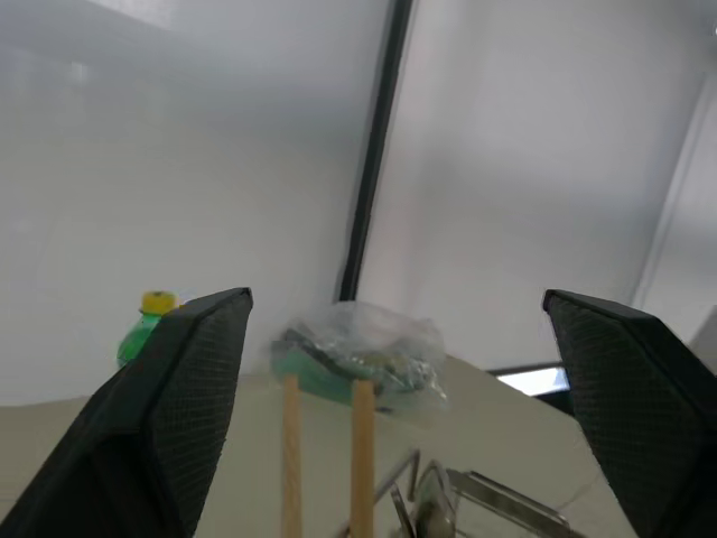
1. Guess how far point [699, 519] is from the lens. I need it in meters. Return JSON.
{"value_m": 0.063}
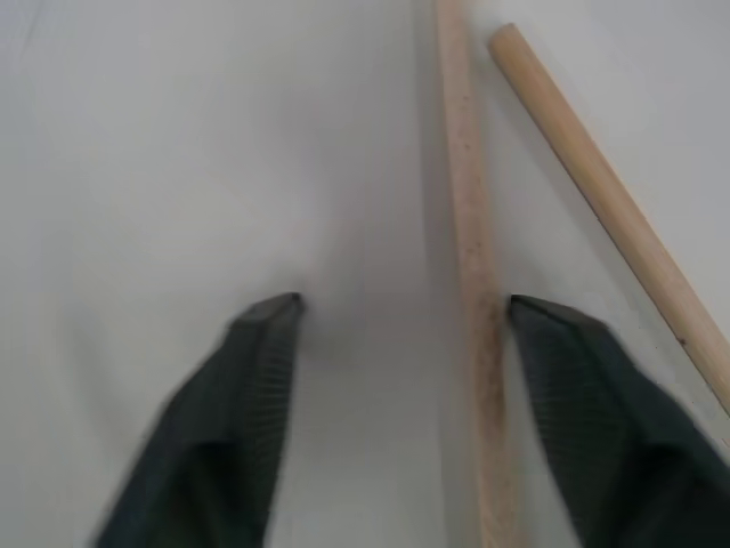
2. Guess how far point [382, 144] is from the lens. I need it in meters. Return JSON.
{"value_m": 0.107}
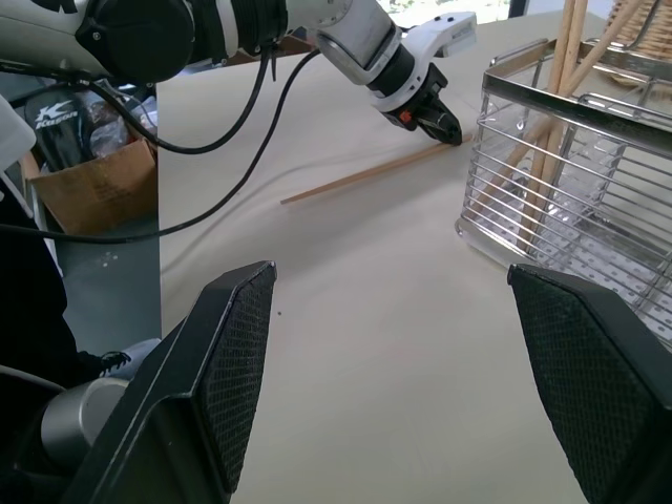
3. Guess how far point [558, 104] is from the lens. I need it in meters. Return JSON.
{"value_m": 0.215}
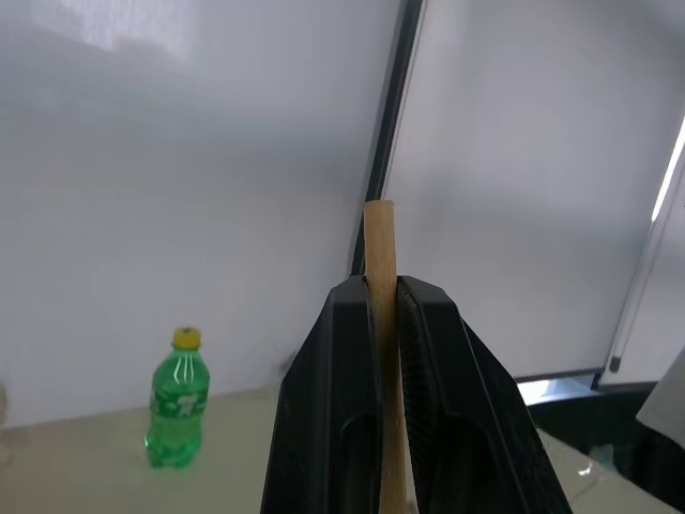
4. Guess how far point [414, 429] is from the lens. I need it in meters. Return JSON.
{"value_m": 0.071}
